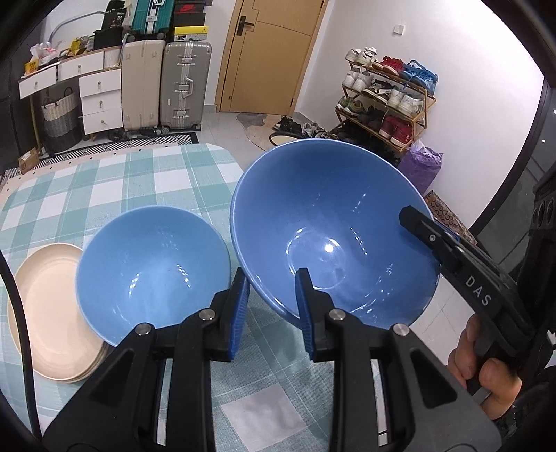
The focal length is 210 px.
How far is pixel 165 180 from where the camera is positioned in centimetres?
48.9

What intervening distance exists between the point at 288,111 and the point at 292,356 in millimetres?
3048

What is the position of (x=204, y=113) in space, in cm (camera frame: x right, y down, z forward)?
(-83.8, -130.3, 234.5)

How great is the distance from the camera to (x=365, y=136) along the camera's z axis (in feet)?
5.490

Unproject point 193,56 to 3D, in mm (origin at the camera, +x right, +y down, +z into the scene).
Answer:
(-670, -1365, 1333)

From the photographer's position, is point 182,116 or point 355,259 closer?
point 355,259

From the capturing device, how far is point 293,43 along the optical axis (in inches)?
77.95

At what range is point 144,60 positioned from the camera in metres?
1.150

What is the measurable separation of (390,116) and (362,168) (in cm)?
154.3

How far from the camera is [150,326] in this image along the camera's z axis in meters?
0.068

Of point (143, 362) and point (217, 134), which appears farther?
point (217, 134)

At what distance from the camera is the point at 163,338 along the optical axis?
0.221 ft

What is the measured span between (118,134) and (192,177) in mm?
1763

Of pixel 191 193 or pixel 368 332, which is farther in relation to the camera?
pixel 191 193

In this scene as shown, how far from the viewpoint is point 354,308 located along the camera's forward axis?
0.569 feet

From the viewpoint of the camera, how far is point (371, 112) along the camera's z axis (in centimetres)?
150.5

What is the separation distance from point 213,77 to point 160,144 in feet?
3.799

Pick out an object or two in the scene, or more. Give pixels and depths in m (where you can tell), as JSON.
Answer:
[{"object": "resting blue bowl", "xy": [153, 268], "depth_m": 0.291}, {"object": "lifted blue bowl", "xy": [334, 240], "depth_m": 0.223}, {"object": "checked counter", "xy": [115, 188], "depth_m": 0.425}, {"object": "stacked beige plates", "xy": [42, 306]}]
